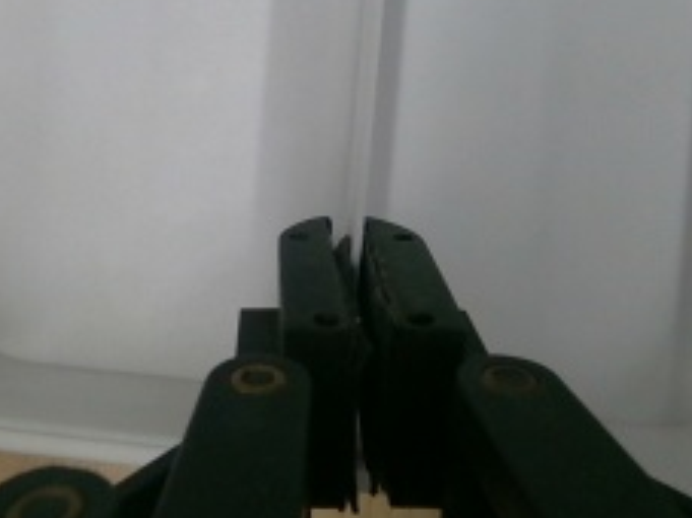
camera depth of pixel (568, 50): 18.9 cm
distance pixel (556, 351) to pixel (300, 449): 14.4 cm
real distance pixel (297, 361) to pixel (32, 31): 15.4 cm
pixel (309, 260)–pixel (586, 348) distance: 12.0 cm
